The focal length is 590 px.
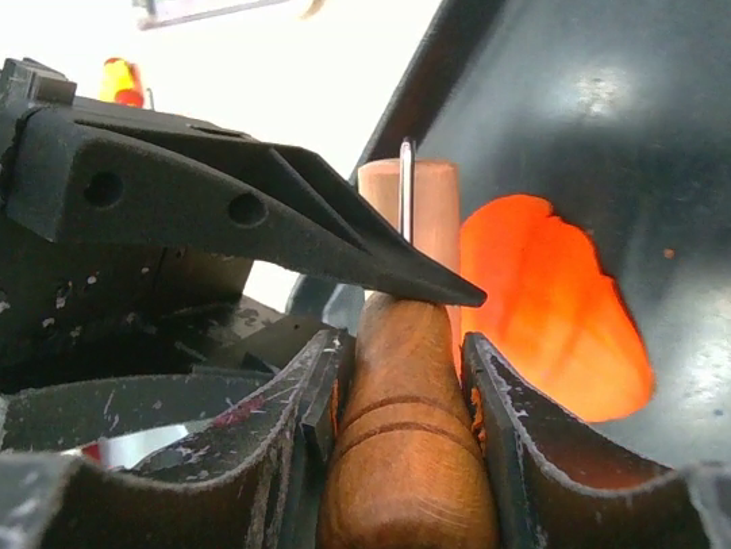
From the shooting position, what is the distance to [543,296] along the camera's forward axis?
25.8cm

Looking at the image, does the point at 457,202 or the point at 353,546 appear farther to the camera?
the point at 457,202

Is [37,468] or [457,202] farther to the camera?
[457,202]

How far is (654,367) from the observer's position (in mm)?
222

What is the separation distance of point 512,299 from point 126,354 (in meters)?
0.176

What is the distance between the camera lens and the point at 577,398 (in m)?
0.248

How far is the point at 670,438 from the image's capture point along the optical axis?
22.0 centimetres

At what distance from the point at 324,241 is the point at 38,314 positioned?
6.6 cm

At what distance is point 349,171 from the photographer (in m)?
0.369

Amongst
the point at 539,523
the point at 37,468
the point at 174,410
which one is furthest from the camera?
the point at 174,410

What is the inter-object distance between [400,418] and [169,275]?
9.6 centimetres

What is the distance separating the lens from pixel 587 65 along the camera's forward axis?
0.231 meters

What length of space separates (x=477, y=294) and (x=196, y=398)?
0.084m

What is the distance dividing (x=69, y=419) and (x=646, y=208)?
0.201m

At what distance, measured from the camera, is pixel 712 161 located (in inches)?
7.72

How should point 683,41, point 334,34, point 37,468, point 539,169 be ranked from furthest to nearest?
1. point 334,34
2. point 539,169
3. point 683,41
4. point 37,468

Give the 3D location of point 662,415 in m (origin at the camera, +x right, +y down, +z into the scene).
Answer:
(0.118, 0.056, 0.222)

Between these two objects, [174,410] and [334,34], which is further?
[334,34]

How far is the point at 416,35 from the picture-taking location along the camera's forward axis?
1.009ft

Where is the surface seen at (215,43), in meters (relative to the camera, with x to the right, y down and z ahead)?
(-0.123, -0.191, 0.494)

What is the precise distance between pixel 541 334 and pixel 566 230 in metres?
0.049

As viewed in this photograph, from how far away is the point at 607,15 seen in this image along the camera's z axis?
222mm

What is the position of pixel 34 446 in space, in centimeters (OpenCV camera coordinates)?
(-7.2, 3.8, 13.5)
